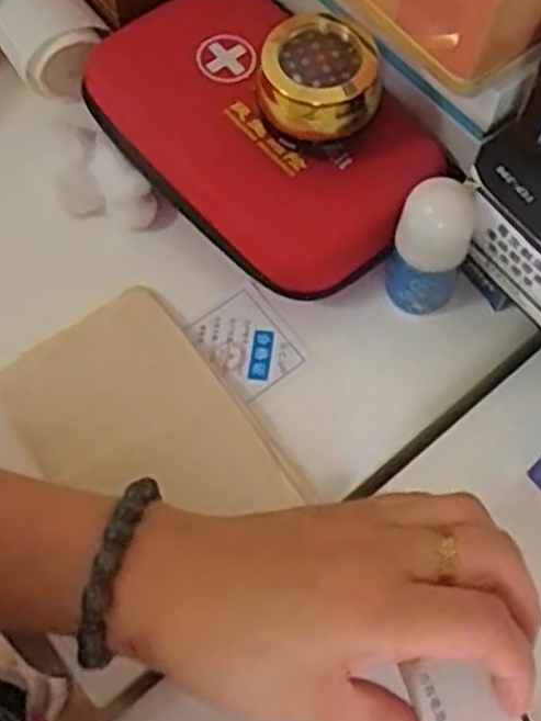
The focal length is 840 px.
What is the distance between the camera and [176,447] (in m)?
0.431

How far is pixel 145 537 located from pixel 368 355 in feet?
0.619

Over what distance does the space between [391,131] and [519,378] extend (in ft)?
0.509

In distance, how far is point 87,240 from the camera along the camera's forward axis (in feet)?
1.604

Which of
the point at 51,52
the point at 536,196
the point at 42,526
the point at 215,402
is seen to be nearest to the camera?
the point at 42,526

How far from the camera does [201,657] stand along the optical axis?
30.1 cm

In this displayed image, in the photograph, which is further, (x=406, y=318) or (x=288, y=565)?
(x=406, y=318)

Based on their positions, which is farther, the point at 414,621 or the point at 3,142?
the point at 3,142

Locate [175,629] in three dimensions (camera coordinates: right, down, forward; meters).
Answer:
(-0.031, 0.090, 0.303)

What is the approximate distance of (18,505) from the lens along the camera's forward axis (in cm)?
33.0

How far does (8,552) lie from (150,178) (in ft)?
0.771

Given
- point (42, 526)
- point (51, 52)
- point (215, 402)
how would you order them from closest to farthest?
point (42, 526)
point (215, 402)
point (51, 52)

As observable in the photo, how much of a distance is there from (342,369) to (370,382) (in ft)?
0.054

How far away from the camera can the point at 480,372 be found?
1.534 feet

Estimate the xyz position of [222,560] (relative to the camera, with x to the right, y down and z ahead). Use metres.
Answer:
(-0.016, 0.069, 0.309)

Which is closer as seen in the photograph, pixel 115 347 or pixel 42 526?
pixel 42 526

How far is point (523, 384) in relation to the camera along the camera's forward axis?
0.458m

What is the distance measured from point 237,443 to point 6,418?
0.121m

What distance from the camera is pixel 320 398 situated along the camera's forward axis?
0.458 meters

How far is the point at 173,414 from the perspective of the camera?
1.436 feet

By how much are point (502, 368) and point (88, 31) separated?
1.024 feet

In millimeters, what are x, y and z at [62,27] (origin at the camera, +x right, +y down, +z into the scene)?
(-123, -196, 488)

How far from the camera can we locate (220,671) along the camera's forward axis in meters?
0.300
